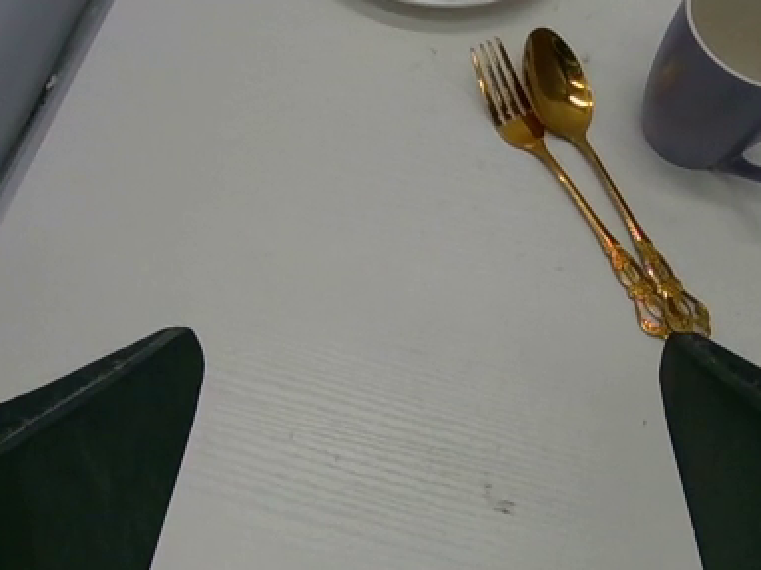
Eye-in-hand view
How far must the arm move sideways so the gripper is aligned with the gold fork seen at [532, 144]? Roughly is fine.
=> Right 5 cm
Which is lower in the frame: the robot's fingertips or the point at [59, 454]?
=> The point at [59, 454]
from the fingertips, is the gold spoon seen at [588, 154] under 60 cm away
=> Yes
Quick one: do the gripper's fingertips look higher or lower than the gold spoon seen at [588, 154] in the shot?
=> Lower
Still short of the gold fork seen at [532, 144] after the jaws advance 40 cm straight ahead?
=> No
